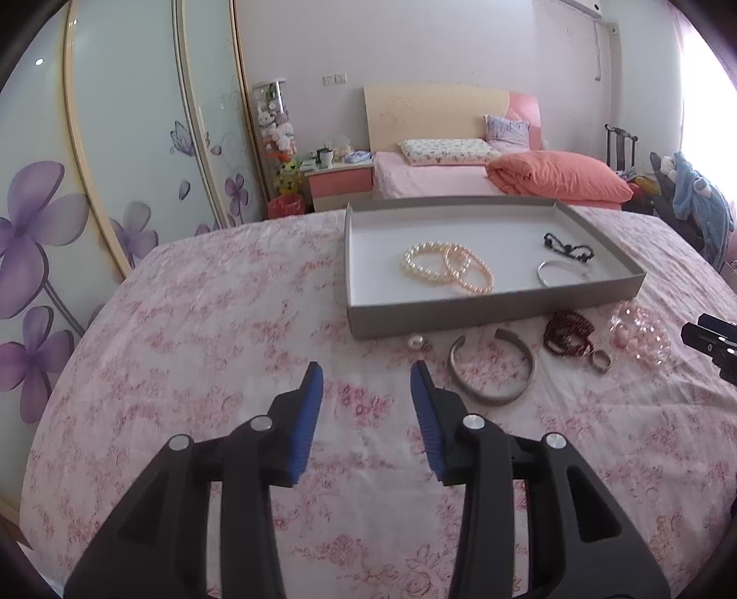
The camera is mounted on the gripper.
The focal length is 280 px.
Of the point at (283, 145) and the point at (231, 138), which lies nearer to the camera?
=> The point at (231, 138).
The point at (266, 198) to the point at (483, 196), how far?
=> Roughly 2.1 meters.
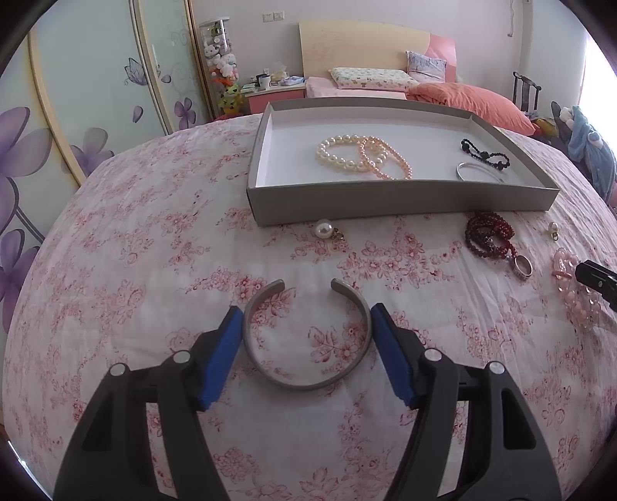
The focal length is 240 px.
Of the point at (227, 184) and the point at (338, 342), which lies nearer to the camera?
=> The point at (338, 342).
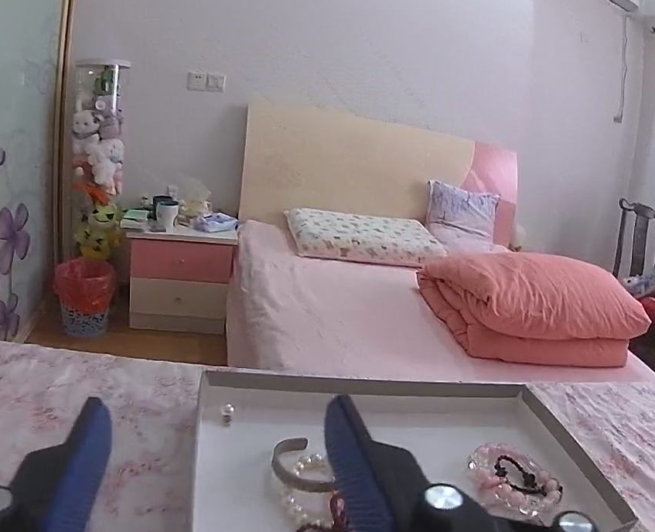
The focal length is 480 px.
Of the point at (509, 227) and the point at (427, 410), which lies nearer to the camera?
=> The point at (427, 410).
